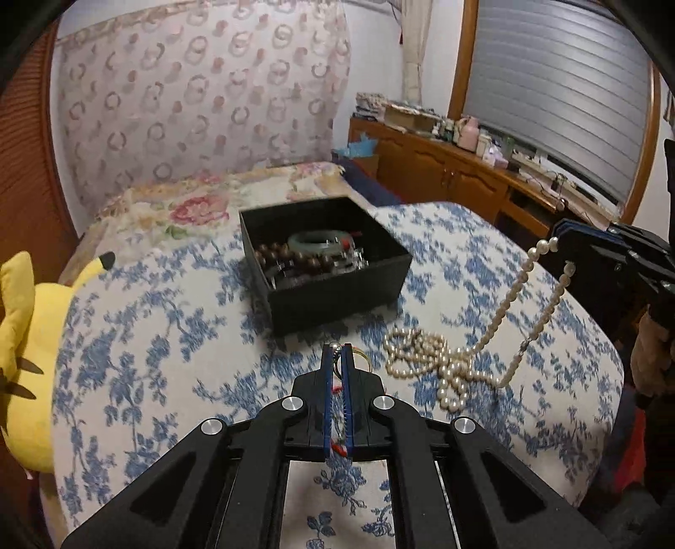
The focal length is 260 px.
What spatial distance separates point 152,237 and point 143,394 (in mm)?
831

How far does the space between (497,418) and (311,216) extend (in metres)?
0.281

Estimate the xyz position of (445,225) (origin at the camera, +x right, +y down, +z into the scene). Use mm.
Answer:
(178, -102, 395)

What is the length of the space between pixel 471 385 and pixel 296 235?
240 millimetres

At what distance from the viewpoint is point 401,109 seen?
1.440m

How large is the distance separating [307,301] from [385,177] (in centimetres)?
188.7

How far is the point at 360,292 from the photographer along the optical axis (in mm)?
215

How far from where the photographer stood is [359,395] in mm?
83

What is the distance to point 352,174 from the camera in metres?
1.307

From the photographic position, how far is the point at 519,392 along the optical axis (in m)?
0.186

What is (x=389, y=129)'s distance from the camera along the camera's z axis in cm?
163.6

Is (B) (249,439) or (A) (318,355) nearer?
(B) (249,439)

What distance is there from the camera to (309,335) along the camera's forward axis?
21.6 cm

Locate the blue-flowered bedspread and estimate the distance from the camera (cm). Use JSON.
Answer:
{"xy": [169, 359], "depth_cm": 17.8}

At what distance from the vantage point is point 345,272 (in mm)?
191

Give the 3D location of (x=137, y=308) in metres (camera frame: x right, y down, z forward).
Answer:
(-0.207, 0.021, 0.209)

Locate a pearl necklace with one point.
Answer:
(443,368)

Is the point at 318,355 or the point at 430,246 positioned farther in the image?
the point at 430,246
